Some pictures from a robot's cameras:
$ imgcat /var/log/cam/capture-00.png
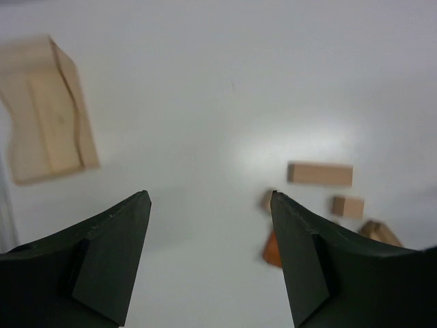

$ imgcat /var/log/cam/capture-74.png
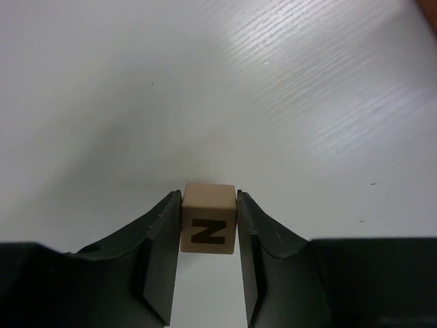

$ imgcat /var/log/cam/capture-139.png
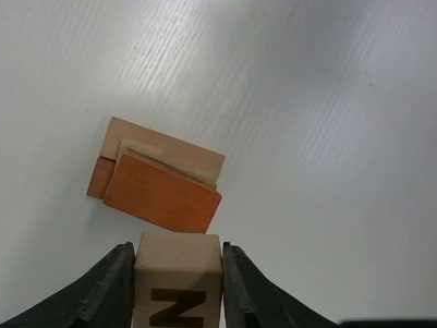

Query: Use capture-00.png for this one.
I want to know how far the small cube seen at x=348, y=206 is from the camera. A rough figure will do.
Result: 14 inches
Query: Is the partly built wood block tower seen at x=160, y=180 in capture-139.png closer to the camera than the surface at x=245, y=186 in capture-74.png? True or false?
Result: false
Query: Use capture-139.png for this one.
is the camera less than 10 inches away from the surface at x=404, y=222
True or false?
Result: false
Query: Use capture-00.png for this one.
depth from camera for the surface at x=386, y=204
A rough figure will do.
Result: 16 inches
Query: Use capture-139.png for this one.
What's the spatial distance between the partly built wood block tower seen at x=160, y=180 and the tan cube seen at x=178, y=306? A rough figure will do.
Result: 4 inches
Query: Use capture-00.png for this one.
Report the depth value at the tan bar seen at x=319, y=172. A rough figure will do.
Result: 15 inches
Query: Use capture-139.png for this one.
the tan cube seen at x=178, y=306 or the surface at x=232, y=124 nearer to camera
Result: the tan cube seen at x=178, y=306
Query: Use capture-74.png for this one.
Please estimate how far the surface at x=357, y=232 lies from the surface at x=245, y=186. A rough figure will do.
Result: 4 inches
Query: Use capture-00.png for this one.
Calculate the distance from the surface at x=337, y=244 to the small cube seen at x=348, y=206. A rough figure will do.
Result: 13 inches
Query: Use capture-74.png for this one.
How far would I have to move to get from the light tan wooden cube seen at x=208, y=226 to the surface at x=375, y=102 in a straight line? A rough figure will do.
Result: 5 inches
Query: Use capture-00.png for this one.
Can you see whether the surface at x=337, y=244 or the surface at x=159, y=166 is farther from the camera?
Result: the surface at x=159, y=166
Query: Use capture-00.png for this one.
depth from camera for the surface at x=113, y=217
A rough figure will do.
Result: 4 inches
